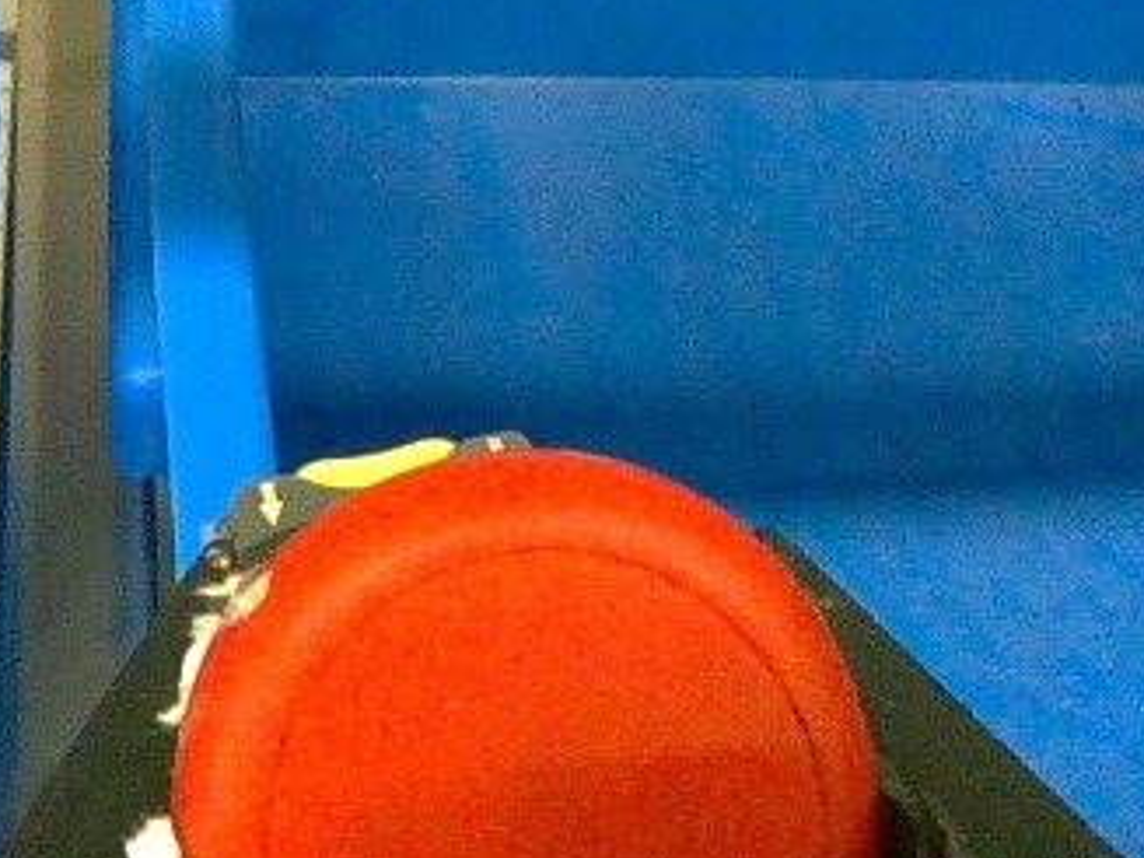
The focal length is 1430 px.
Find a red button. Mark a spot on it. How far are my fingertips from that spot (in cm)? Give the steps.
Where the fingertips would meet: at (501, 604), depth: about 10.0 cm
Red button: at (519, 779), depth: about 6.8 cm
Forward = object depth - fingertip depth = 6.8 - 10.0 = -3.2 cm
Right of the fingertips: about -0.2 cm
Down from the fingertips: about 0.1 cm
Straight-line distance = sqrt(forward^2 + right^2 + down^2) = sqrt((-3.2)^2 + (-0.2)^2 + 0.1^2) = 3.2 cm
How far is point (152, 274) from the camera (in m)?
0.213
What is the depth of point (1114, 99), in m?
0.502
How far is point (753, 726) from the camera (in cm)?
6.9
